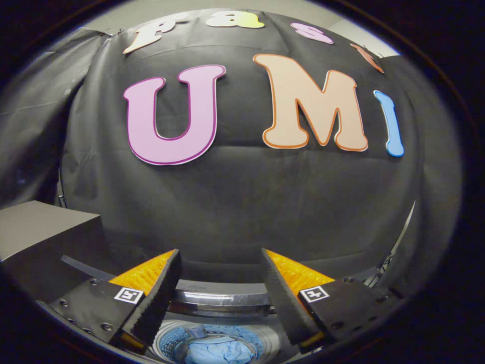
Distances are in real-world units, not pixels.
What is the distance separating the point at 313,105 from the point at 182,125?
1.013ft

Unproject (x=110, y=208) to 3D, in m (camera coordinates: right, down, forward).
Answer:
(-0.351, 0.081, 0.337)

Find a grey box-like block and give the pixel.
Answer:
(33,227)

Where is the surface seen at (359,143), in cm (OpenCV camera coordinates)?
(31.6, -12.1, 35.1)

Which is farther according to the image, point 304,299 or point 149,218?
point 149,218

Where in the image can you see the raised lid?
(221,299)

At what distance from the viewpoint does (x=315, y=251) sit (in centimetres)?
38.1

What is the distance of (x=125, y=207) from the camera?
0.34 meters

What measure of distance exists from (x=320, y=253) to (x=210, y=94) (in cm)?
53.4

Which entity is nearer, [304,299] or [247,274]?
[304,299]

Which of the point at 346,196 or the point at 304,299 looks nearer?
the point at 304,299

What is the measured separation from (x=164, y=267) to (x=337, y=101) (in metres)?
0.50

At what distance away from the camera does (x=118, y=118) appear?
324 mm

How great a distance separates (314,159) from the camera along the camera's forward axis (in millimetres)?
351

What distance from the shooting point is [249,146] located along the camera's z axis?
1.112ft

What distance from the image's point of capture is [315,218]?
36.9 centimetres

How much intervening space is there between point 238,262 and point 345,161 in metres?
0.39

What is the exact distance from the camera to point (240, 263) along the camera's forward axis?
36.3cm

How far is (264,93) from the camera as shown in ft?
1.06
